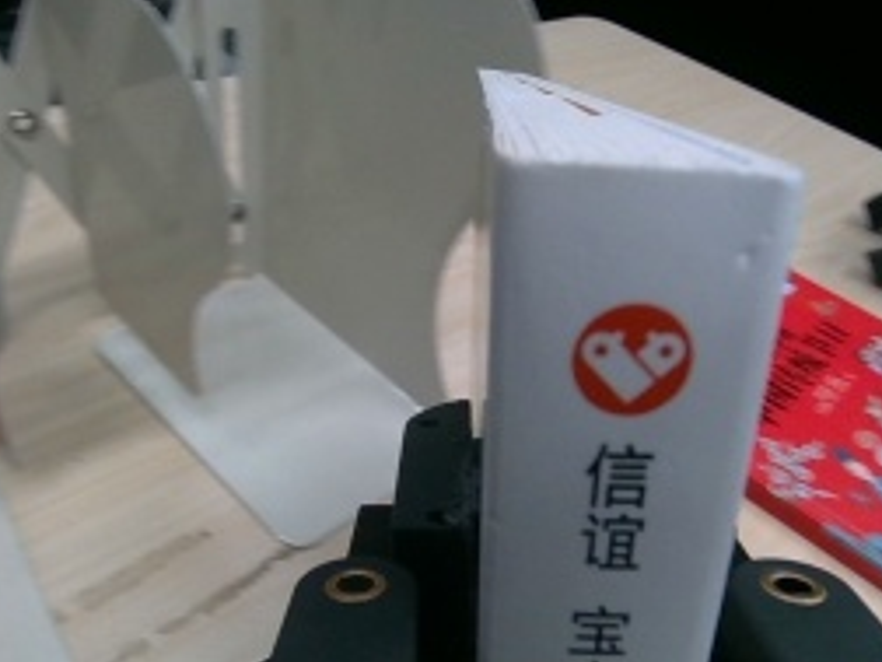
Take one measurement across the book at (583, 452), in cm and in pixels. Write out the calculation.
Real size ≈ 1.8 cm
Endpoints: (486, 451), (748, 454)
Apparent size = √((748 − 486)² + (454 − 451)²) = 262 px
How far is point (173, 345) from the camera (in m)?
0.28
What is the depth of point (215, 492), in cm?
27.1
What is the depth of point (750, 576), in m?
0.07
